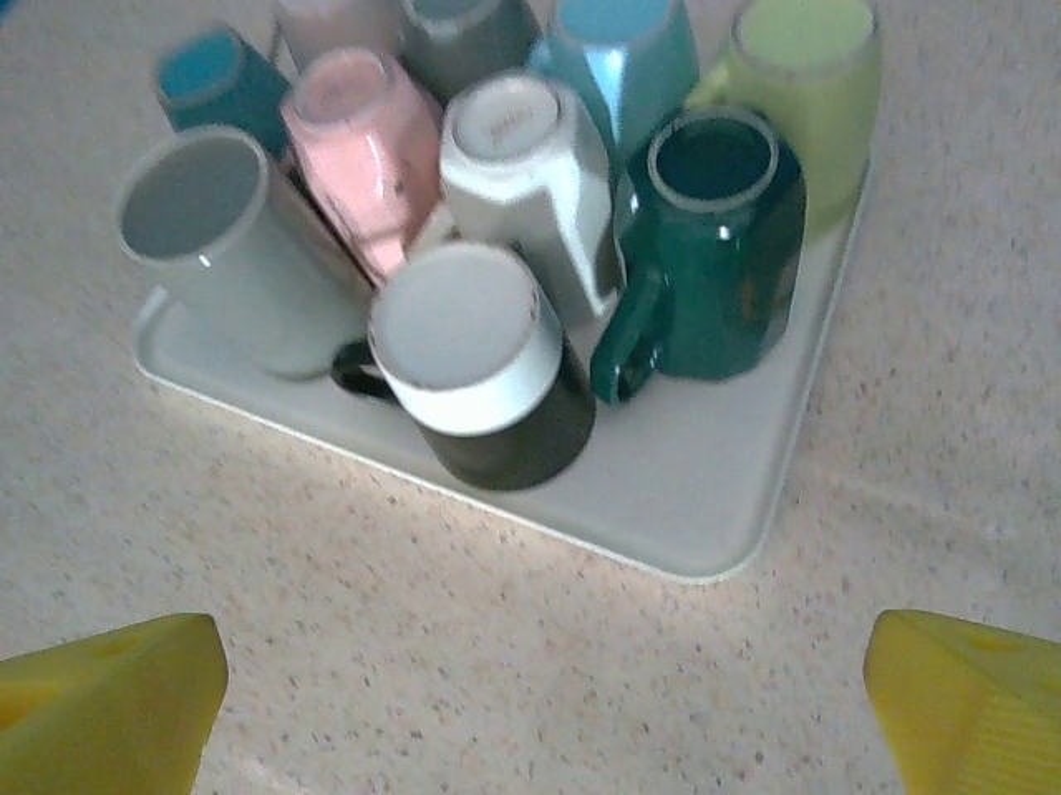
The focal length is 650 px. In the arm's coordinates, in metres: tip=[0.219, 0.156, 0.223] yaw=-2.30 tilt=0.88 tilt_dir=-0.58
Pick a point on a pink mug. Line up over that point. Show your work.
Pink mug: at (362, 123)
Where the gripper would land: (628, 670)
Gap right in the picture ≈ -0.092 m
Gap up in the picture ≈ 0.218 m
Picture right, in the arm's axes = (cos(yaw), sin(yaw)) = (cos(-2.30), sin(-2.30)) = (-0.666, -0.746)
Picture up, in the arm's axes = (-sin(yaw), cos(yaw)) = (0.746, -0.666)
Move = gap right * picture right + gap up * picture up = -0.092 * (-0.666, -0.746) + 0.218 * (0.746, -0.666) = (0.224, -0.077) m
New position = tip + move = (0.219, 0.156) + (0.224, -0.077) = (0.443, 0.079) m
Distance to move = sqrt(0.224^2 + (-0.077)^2) = 0.237 m
Lined up before moving (within 0.02 m)? 0.237 >= 0.02, so no
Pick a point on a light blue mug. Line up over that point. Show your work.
Light blue mug: at (624, 53)
Where the gripper would land: (628, 670)
Gap right in the picture ≈ 0.021 m
Gap up in the picture ≈ 0.243 m
Picture right, in the arm's axes = (cos(yaw), sin(yaw)) = (cos(-2.30), sin(-2.30)) = (-0.666, -0.746)
Picture up, in the arm's axes = (-sin(yaw), cos(yaw)) = (0.746, -0.666)
Move = gap right * picture right + gap up * picture up = 0.021 * (-0.666, -0.746) + 0.243 * (0.746, -0.666) = (0.167, -0.178) m
New position = tip + move = (0.219, 0.156) + (0.167, -0.178) = (0.386, -0.022) m
Distance to move = sqrt(0.167^2 + (-0.178)^2) = 0.244 m
Lined up before moving (within 0.02 m)? 0.244 >= 0.02, so no
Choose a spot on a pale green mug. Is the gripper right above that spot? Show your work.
Pale green mug: at (798, 62)
Where the gripper would land: (628, 670)
Gap right in the picture ≈ 0.090 m
Gap up in the picture ≈ 0.221 m
Picture right, in the arm's axes = (cos(yaw), sin(yaw)) = (cos(-2.30), sin(-2.30)) = (-0.666, -0.746)
Picture up, in the arm's axes = (-sin(yaw), cos(yaw)) = (0.746, -0.666)
Move = gap right * picture right + gap up * picture up = 0.090 * (-0.666, -0.746) + 0.221 * (0.746, -0.666) = (0.105, -0.214) m
New position = tip + move = (0.219, 0.156) + (0.105, -0.214) = (0.324, -0.058) m
Distance to move = sqrt(0.105^2 + (-0.214)^2) = 0.238 m
Lined up (within 0.02 m)? 0.238 >= 0.02, so no
